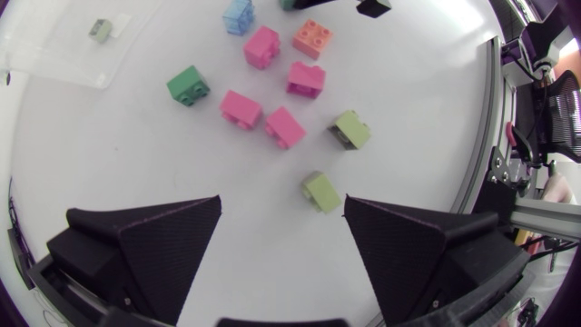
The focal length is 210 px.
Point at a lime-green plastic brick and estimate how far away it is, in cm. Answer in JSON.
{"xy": [320, 192], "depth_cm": 16.7}
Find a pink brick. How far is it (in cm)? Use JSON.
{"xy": [283, 128], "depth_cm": 16.8}
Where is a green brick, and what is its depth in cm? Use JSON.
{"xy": [188, 87], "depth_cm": 16.5}
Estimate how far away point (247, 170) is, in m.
0.20
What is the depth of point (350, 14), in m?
0.21
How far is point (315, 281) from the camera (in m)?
0.20
